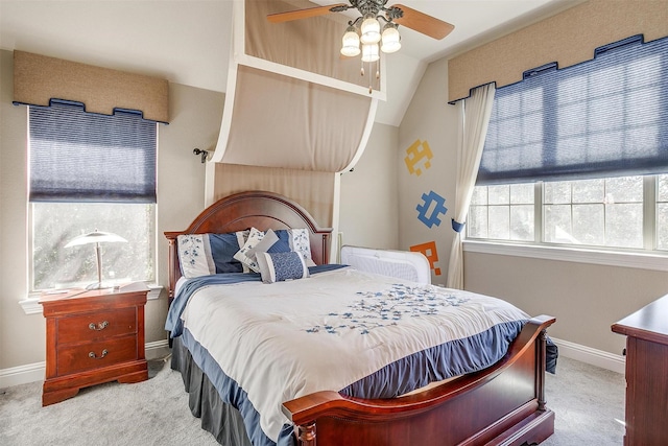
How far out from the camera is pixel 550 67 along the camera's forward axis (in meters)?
3.10

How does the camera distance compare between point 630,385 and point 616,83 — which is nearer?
point 630,385

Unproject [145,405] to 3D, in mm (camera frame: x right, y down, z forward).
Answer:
(-1235, 1197, 2291)

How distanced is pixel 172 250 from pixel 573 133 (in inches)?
142

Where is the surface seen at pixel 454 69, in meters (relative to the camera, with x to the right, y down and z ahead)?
(1.33, -1.70, 3.87)

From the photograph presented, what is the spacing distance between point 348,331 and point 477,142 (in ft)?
9.60

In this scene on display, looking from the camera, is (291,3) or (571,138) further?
(571,138)

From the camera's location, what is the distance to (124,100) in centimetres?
289

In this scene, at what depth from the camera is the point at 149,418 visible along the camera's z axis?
2145mm

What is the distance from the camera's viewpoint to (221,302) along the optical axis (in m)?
2.05

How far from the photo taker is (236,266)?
302 cm

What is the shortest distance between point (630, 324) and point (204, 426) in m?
2.08

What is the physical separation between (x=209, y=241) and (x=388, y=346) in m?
2.08

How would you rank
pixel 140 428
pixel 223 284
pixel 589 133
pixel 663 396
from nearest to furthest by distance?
pixel 663 396 → pixel 140 428 → pixel 223 284 → pixel 589 133

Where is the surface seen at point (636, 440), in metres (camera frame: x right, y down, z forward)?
(0.97, 0.70, 1.13)

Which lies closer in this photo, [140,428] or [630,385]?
[630,385]

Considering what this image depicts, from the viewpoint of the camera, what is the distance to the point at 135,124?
2984 millimetres

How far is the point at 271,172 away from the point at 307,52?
1.26 meters

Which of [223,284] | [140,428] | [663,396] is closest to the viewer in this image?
[663,396]

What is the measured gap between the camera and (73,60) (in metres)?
2.72

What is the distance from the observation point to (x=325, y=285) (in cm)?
259

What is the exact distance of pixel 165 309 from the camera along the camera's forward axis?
3193mm

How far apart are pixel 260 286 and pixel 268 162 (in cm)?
137
